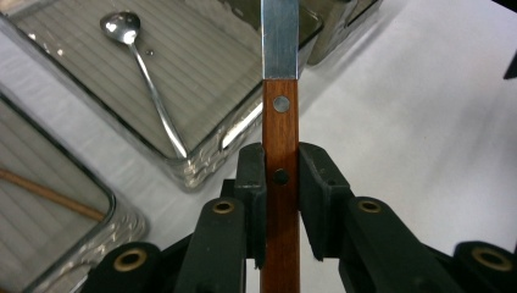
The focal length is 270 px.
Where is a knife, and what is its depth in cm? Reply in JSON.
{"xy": [278, 15], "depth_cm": 8.9}
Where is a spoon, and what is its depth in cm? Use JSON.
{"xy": [118, 22], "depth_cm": 26.1}
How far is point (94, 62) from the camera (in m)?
0.248
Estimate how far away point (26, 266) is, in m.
0.176
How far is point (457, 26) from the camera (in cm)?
33.1
